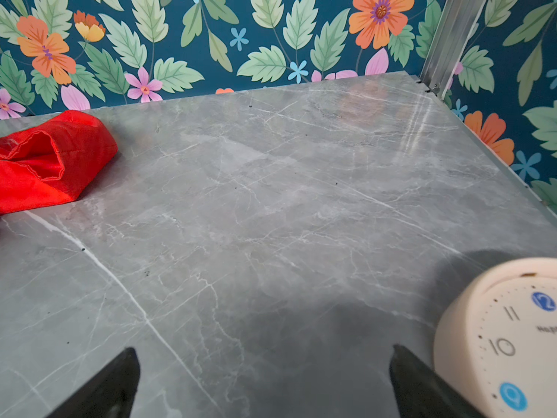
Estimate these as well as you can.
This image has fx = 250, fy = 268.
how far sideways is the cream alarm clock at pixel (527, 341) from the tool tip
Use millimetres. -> right by 141
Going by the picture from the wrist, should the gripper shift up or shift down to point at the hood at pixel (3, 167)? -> up
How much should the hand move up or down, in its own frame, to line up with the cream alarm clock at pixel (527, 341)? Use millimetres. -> down by 23
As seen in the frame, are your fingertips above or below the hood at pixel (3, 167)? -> below
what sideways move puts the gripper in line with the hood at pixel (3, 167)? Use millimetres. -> left by 246
